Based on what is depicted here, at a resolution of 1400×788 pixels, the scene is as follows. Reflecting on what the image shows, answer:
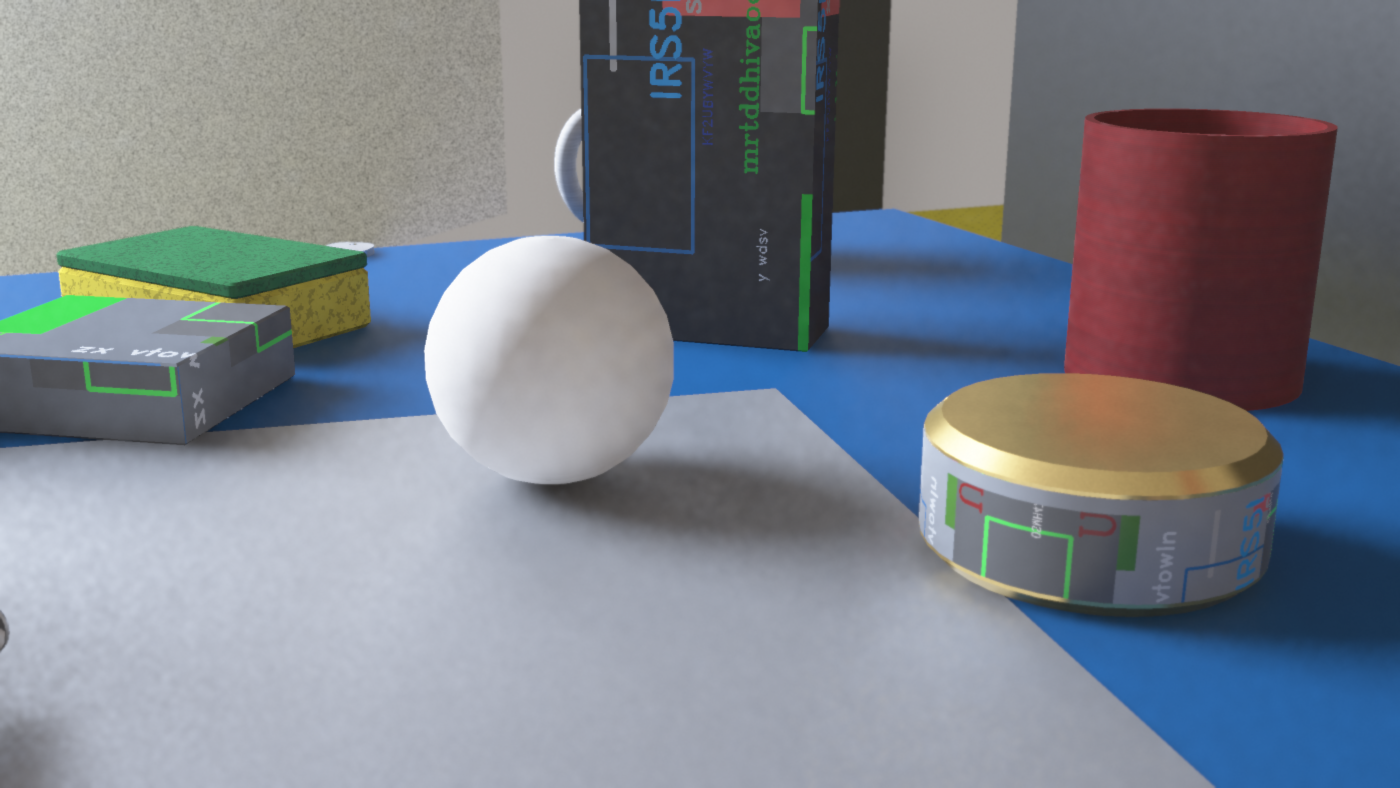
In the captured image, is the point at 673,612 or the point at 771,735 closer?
the point at 771,735

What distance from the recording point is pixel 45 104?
3585mm

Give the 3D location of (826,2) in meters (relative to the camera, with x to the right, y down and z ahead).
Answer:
(0.045, -0.140, 0.515)

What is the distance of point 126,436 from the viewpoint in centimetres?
43.7

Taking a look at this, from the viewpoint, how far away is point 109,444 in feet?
1.430

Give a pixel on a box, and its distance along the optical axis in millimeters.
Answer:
(138, 366), 429 millimeters

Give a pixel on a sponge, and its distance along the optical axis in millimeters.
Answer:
[229, 275], 524 millimeters

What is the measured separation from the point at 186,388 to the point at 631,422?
14.6 cm

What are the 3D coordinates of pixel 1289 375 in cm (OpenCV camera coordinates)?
(19.6, -0.6, 47.9)

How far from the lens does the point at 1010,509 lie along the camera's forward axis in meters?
0.325

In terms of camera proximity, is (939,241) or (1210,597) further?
(939,241)

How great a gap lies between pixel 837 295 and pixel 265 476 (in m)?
0.293

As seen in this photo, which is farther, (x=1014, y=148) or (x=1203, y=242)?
(x=1014, y=148)

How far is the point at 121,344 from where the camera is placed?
0.448 meters

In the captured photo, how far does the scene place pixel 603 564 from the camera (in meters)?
0.353

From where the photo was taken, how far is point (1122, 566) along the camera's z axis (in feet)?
1.046

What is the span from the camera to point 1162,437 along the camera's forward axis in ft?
1.111

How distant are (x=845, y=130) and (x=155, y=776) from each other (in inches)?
76.26

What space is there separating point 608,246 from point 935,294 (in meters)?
0.161
